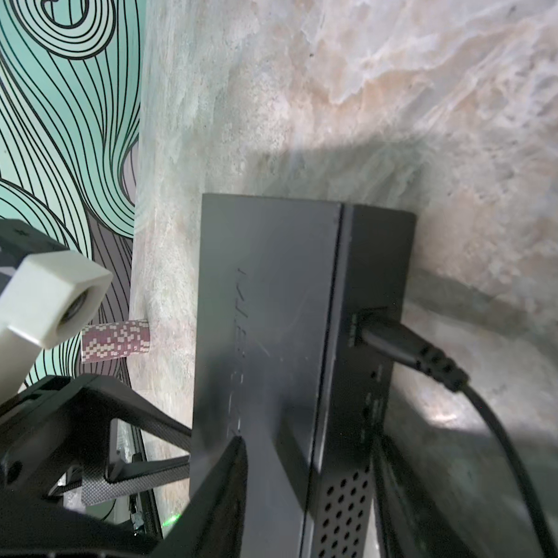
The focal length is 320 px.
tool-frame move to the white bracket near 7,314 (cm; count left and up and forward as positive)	10.7, 2.4, 3.5
